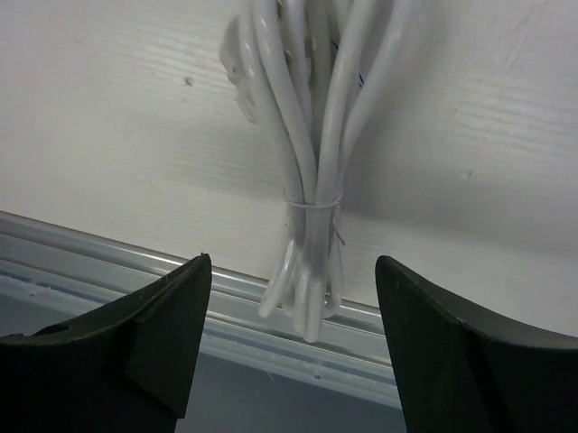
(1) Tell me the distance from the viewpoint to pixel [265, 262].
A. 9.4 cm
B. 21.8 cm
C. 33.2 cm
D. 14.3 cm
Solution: B
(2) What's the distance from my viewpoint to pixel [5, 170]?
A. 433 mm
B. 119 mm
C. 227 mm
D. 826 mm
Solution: C
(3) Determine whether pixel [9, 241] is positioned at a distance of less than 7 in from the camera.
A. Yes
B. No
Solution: B
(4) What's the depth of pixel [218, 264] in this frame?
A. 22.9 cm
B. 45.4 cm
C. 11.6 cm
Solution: A
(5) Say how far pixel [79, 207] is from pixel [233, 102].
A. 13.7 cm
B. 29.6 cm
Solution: A
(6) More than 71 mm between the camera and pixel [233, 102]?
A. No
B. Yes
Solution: B
